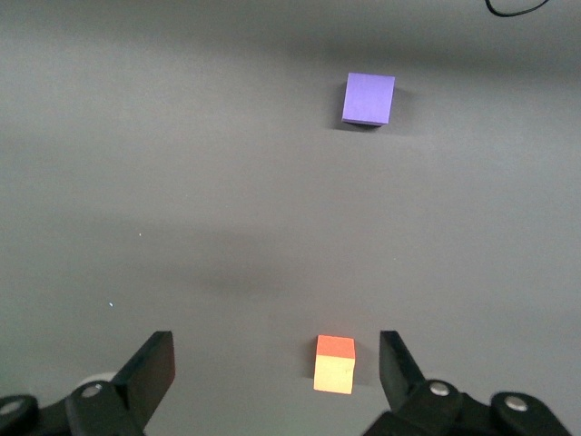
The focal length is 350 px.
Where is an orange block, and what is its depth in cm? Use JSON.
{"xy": [336, 351], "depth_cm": 55.7}
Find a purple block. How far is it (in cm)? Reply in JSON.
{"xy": [369, 93], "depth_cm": 46.7}
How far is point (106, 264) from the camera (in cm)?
62.4
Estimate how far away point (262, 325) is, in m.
0.609
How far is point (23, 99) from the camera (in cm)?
58.3
